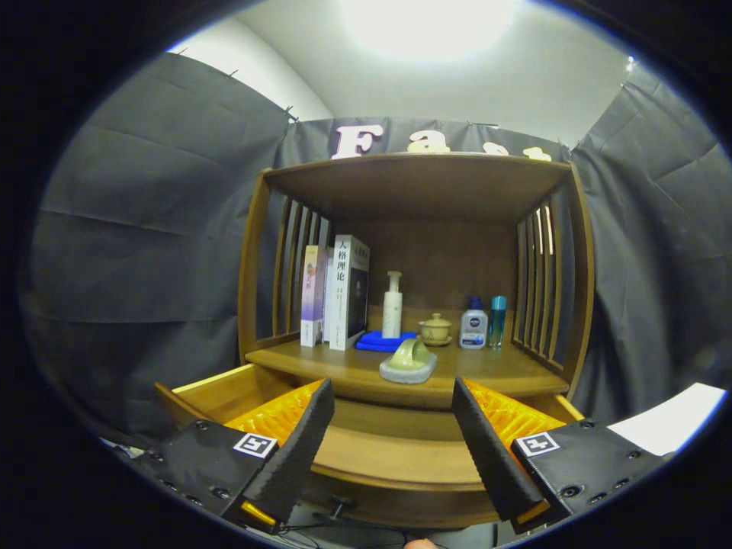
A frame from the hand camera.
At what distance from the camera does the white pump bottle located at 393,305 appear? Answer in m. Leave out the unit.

0.57

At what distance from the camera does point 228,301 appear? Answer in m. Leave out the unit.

0.90

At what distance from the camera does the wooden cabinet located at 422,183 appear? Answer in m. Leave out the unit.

0.44

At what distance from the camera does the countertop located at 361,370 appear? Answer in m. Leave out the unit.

0.38

